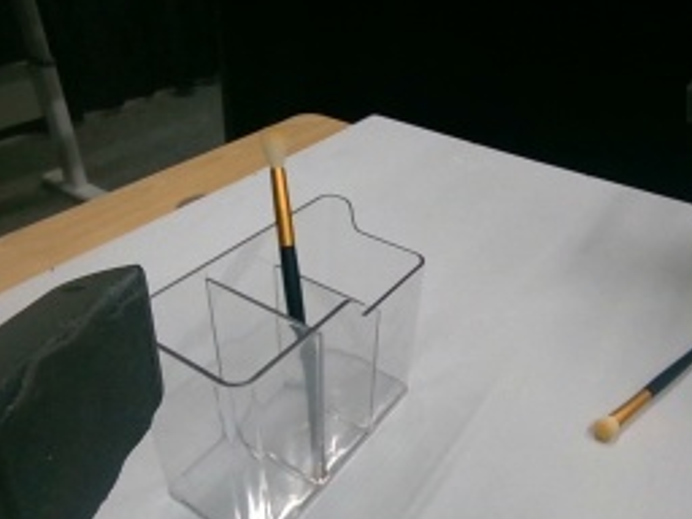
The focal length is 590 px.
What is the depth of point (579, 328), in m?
0.392
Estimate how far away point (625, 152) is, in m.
1.024
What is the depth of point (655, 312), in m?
0.412
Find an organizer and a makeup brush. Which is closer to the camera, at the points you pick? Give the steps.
Organizer: pixel (285, 387), depth ≈ 20.8 cm
Makeup brush: pixel (606, 428), depth ≈ 31.2 cm
Comparison: 20.8 < 31.2
Closer to the camera: organizer
